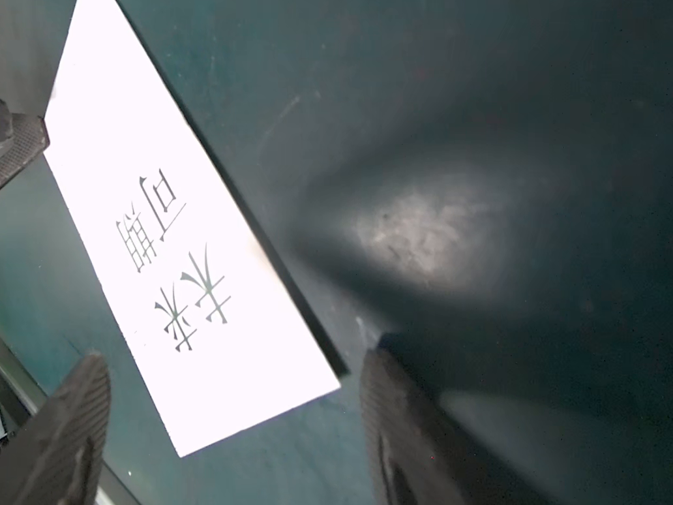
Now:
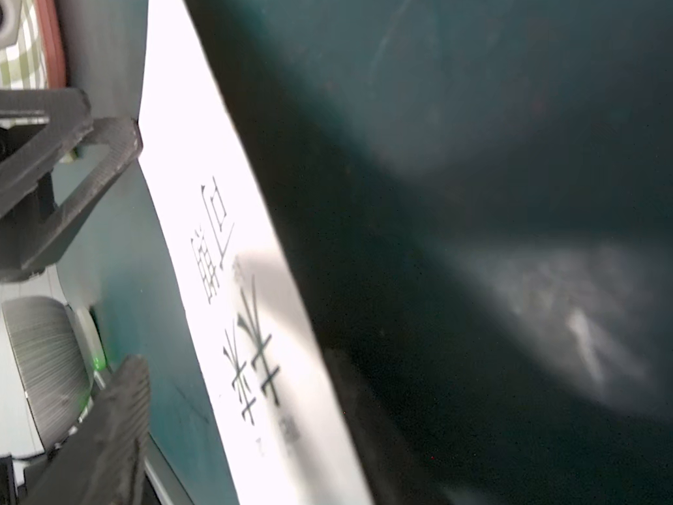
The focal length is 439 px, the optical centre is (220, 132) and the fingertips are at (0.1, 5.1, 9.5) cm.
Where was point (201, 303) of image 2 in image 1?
[128, 273]
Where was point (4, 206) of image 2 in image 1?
out of view
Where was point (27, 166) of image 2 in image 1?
out of view
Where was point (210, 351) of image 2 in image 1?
[134, 308]
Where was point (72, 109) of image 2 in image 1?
out of view
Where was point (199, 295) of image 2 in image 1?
[126, 266]
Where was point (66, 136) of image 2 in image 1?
out of view
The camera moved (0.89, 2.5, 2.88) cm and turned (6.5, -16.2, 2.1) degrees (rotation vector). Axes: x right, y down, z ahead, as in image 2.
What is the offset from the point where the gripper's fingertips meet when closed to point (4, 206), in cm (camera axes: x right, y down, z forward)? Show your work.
Match in image 1: out of view, so can't triangulate
Depth ≈ 15.2 cm
Right of the camera ≈ -7.5 cm
Down from the camera ≈ 2.4 cm
From the fingertips = (right, down, depth) - fingertips = (-7.5, 2.4, 15.2) - (0.1, 5.1, 9.5) = (-7.6, -2.7, 5.7) cm
Between the fingers? no
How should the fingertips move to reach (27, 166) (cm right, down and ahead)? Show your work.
Match in image 1: out of view, so can't triangulate
Depth ≈ 15.3 cm
Right of the camera = (x - centre x) · depth / focal length = (27 - 220) · 15.3 / 439 = -6.7 cm
Down from the camera = (y - centre y) · depth / focal length = (166 - 132) · 15.3 / 439 = 1.2 cm
From the fingertips = (right, down, depth) - fingertips = (-6.7, 1.2, 15.3) - (0.1, 5.1, 9.5) = (-6.8, -3.9, 5.8) cm
Between the fingers? no
